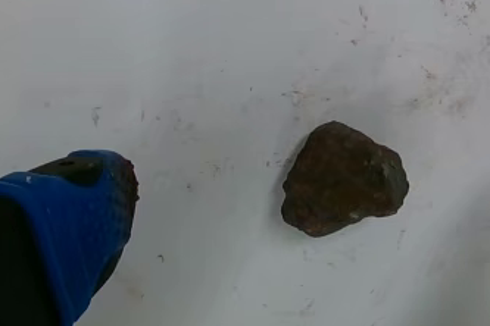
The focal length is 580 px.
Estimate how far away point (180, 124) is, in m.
0.129
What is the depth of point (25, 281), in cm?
8.2
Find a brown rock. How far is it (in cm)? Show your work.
Position in the image: (346, 179)
Opposite edges: (294, 162), (390, 214)
Size in the image = sqrt((390 - 294)^2 + (214 - 162)^2) = 109 px
Actual size: about 2.5 cm
Depth = focal length * actual size / size in the image = 580 * 2.5 / 109 = 13.3 cm
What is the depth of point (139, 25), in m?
0.121
